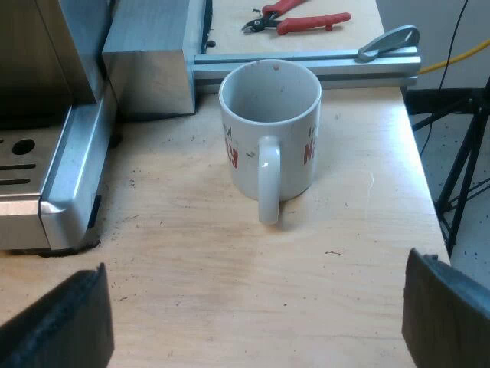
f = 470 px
Quick question, how long is the white mug seen at 270,134?
=> 14.2 cm
In terms of depth, which comes first from the camera: the white mug seen at 270,134 or the aluminium rail seen at 337,67?
=> the white mug
Before I do anything, I need to know how wide the white mug seen at 270,134 is.
=> 7.7 cm
